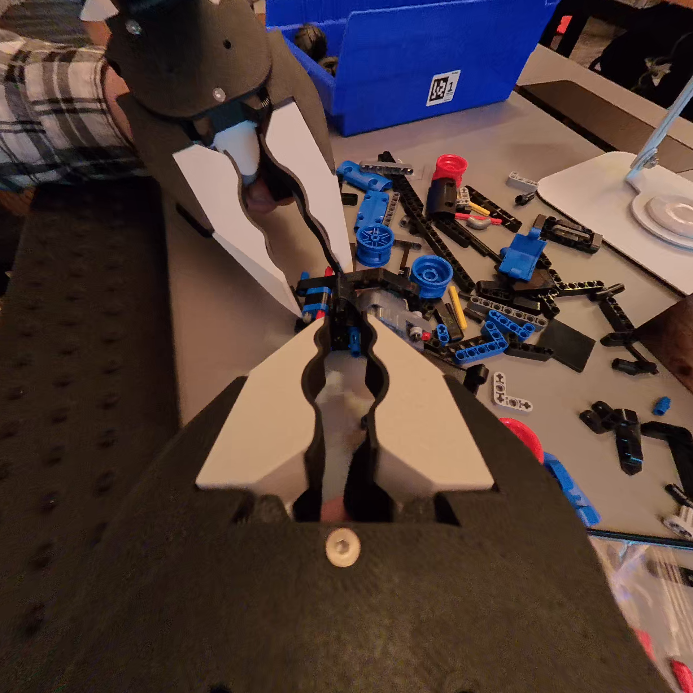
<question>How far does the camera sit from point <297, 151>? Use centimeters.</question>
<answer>Somewhere near 15.7 centimeters.</answer>
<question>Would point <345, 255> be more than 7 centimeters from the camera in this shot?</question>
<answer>Yes</answer>
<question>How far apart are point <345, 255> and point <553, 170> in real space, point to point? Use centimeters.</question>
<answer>Looks like 31.9 centimeters.</answer>
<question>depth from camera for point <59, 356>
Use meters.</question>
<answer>Maybe 0.171 meters.</answer>
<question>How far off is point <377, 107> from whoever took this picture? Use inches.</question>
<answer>Around 13.3 inches.</answer>
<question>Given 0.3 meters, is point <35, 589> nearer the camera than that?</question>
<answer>Yes</answer>
